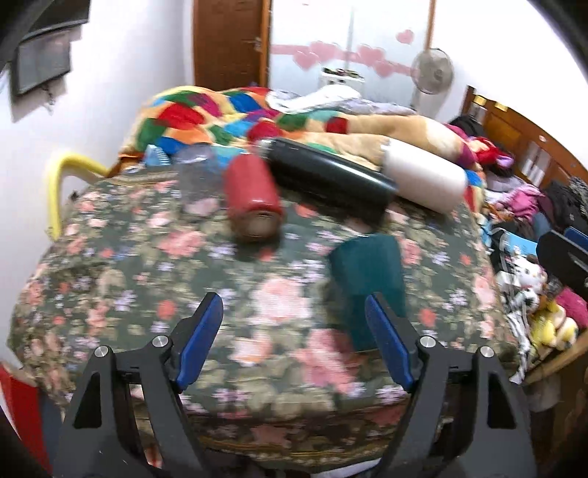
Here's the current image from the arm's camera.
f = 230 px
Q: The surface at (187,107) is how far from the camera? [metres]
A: About 0.62 m.
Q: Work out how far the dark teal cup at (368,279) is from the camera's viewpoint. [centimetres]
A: Looks like 17 cm.
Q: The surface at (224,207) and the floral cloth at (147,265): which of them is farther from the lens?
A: the surface at (224,207)
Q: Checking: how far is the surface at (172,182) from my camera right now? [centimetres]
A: Close to 34 cm.
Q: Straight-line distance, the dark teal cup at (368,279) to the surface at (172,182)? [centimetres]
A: Just about 34 cm.
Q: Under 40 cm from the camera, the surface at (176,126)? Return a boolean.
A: False
